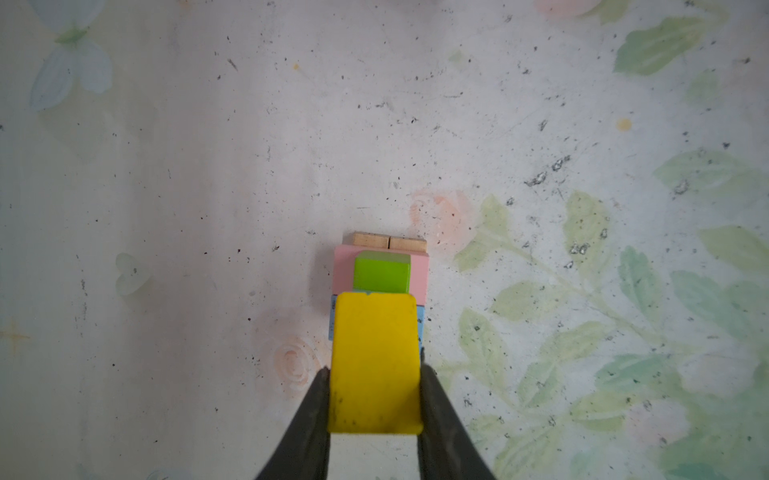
Along the direction of approach, how far does the green brick at (383, 269) lie ahead of the tips, in cm? Round it.
Answer: 5
What vertical offset, in the gripper frame, lies between the green brick at (383, 269) and the gripper's approach axis, in cm? Round it. Use signs: + is up.
Answer: 1
